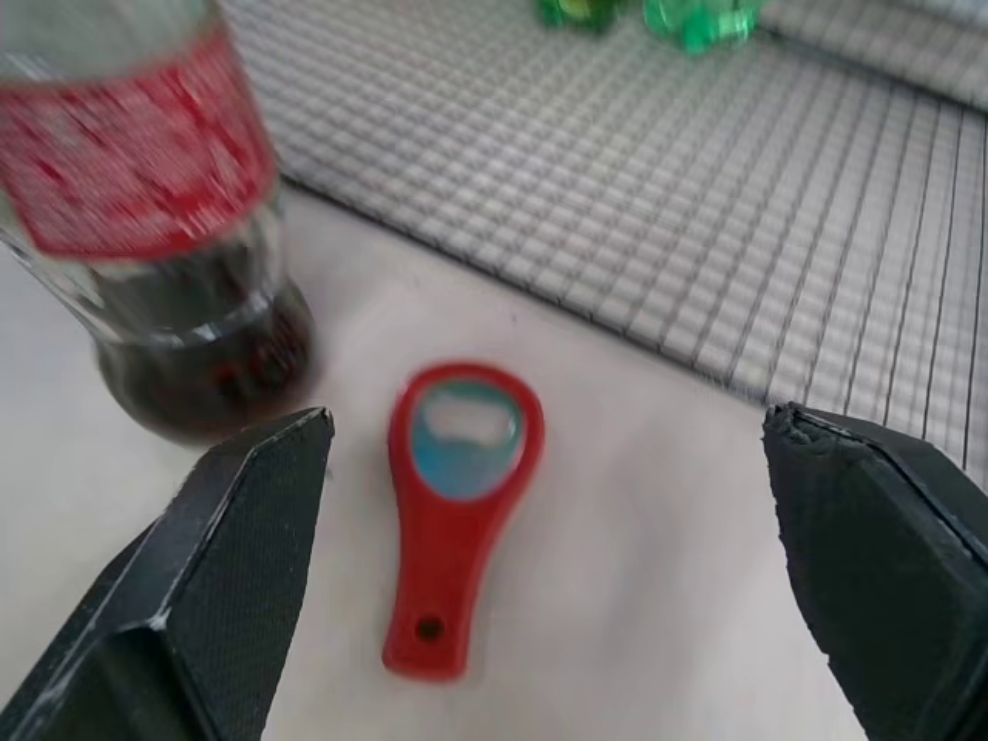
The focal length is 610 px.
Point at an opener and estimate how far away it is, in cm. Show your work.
Location: (450, 511)
Opposite edges: (461, 674), (467, 361)
Apparent span = √((467 − 461)² + (674 − 361)²) = 313 px
Actual span ≈ 8.8 cm
Depth = focal length × actual span ÷ apparent span = 610 × 8.8 ÷ 313 = 17.2 cm
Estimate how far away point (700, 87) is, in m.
0.318
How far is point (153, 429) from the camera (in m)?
0.155
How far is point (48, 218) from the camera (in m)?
0.102
